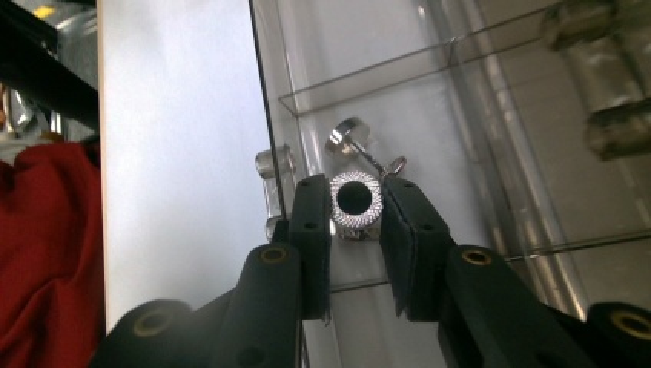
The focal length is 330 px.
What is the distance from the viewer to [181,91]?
0.161 m

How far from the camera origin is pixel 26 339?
207mm

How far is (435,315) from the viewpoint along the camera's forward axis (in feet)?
0.250

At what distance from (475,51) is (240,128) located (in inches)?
3.91

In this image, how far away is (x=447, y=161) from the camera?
4.69 inches

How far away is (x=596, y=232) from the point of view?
4.01 inches

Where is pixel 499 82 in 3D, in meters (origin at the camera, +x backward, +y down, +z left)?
(-0.119, -0.036, -0.063)

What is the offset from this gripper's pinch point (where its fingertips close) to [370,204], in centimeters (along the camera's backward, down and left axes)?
(1.6, 0.0, -0.4)

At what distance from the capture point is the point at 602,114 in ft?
0.209

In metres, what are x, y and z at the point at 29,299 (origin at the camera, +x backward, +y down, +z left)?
(-0.217, 0.076, 0.193)

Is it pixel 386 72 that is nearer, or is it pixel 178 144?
pixel 386 72

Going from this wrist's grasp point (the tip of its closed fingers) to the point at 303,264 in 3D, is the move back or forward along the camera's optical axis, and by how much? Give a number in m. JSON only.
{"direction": "back", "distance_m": 0.038}

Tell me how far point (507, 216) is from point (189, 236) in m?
0.124

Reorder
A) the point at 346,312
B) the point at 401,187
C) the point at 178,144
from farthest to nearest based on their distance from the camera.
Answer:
the point at 178,144 > the point at 346,312 > the point at 401,187

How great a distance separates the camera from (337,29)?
0.143 m

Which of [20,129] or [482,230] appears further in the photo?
[20,129]

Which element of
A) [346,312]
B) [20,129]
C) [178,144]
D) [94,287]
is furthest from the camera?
[20,129]

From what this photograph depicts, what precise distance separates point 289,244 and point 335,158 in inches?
2.51

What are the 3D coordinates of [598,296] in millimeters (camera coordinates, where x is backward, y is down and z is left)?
(-99, 34, -82)

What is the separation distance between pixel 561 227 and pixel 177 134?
0.517 feet

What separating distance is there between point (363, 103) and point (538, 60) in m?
0.063

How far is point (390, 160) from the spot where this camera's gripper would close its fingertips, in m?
0.025

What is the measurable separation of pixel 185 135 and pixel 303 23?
0.244ft

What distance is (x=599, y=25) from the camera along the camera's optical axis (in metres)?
0.065

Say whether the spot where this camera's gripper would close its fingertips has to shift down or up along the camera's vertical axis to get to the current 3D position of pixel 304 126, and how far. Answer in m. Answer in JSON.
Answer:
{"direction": "up", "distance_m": 0.030}

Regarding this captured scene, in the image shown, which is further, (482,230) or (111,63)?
(111,63)

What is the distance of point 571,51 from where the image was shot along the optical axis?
68 mm
